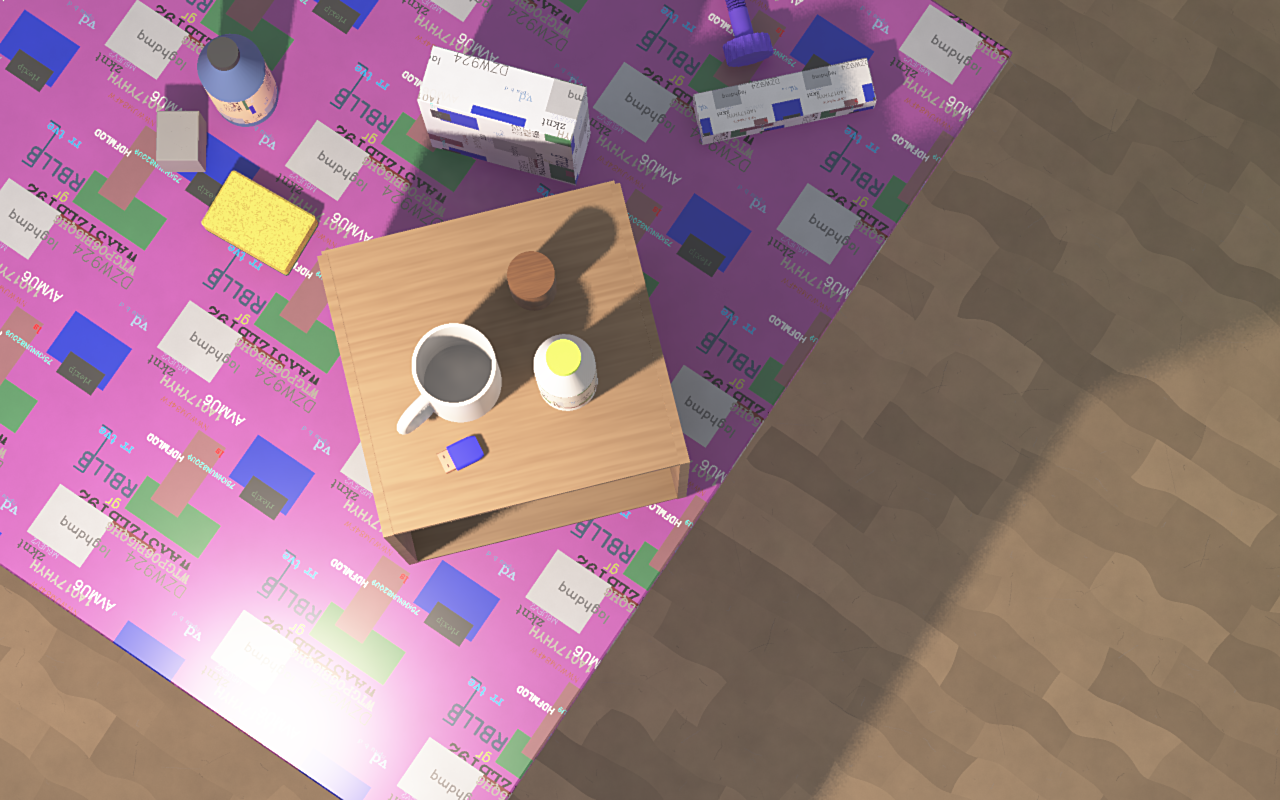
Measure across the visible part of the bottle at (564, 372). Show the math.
Actual size ≈ 5.2 cm
Opposite edges: (536, 378), (595, 366)
Size in the image = √((595 - 536)² + (378 - 366)²) = 60 px
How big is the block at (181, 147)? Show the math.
Actual size ≈ 5.9 cm
Opposite edges: (181, 111), (181, 171)
Size in the image = 171 - 111 = 60 px
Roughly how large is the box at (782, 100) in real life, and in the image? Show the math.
Actual size ≈ 17.7 cm
Opposite edges: (697, 119), (871, 82)
Size in the image = √((871 - 697)² + (119 - 82)²) = 178 px
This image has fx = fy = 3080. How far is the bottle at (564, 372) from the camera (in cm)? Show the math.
Depth = focal length × actual size / size in the image = 3080 × 5.2 / 60 = 266.9 cm
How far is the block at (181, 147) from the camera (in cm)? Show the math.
Depth = focal length × actual size / size in the image = 3080 × 5.9 / 60 = 302.9 cm
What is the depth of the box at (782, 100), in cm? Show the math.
Depth = focal length × actual size / size in the image = 3080 × 17.7 / 178 = 306.3 cm
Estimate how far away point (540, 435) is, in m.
2.753
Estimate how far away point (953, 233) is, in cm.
382.6
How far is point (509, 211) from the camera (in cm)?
278.1
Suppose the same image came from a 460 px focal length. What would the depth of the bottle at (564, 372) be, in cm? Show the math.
Depth = focal length × actual size / size in the image = 460 × 5.2 / 60 = 39.9 cm
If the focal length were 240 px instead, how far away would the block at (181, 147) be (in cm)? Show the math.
Depth = focal length × actual size / size in the image = 240 × 5.9 / 60 = 23.6 cm
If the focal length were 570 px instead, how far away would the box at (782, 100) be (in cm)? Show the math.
Depth = focal length × actual size / size in the image = 570 × 17.7 / 178 = 56.7 cm
